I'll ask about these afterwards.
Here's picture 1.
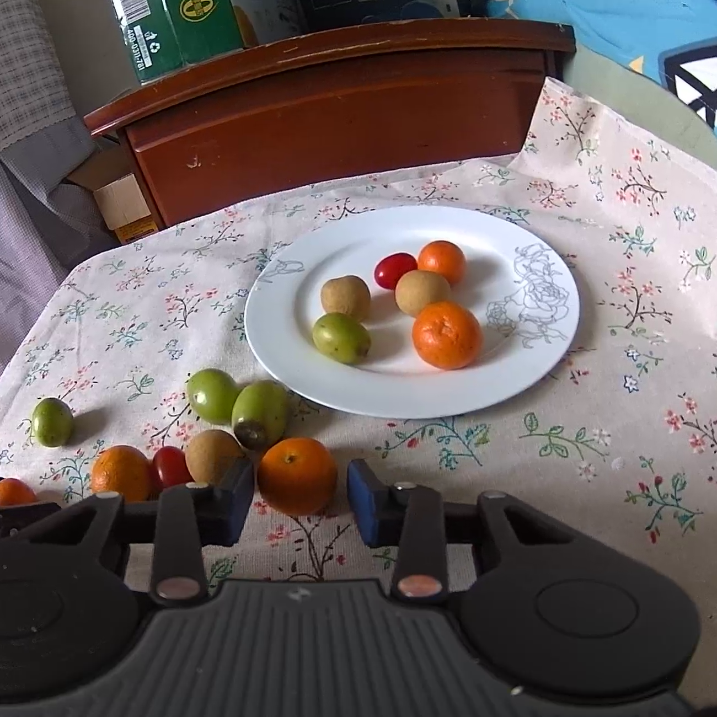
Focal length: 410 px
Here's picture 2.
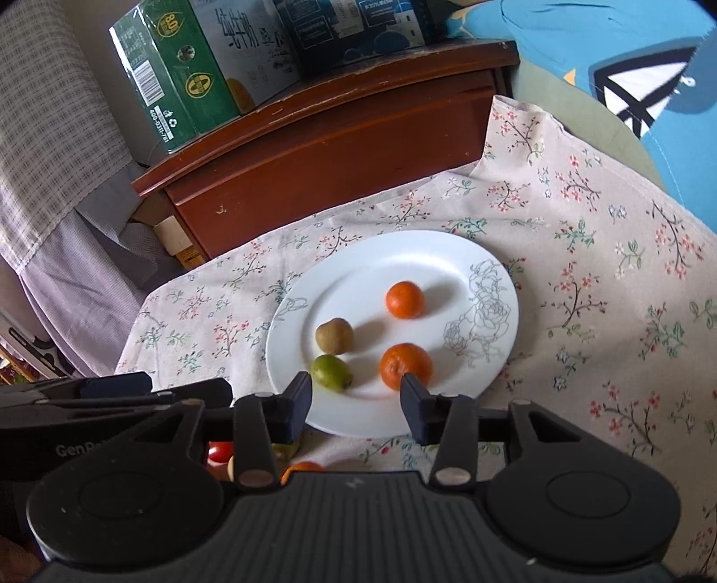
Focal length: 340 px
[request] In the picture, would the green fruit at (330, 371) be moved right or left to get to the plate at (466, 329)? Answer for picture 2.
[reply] Right.
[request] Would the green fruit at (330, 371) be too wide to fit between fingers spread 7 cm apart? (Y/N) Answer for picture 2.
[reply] N.
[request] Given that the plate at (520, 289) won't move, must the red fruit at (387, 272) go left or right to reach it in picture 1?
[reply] Right.
